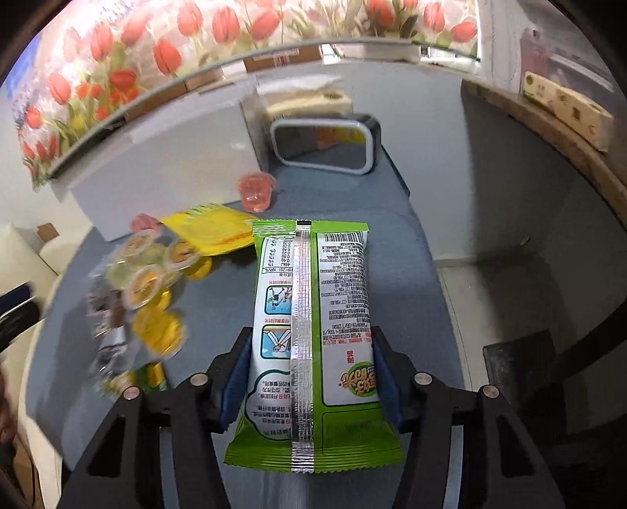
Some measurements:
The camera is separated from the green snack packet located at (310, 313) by 11.2 centimeters.
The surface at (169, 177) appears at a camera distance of 23.4 centimeters.
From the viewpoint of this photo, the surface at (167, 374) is 15.3 centimeters away.
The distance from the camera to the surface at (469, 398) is 6.4 centimeters.
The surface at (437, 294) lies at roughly 16.8 centimeters from the camera.
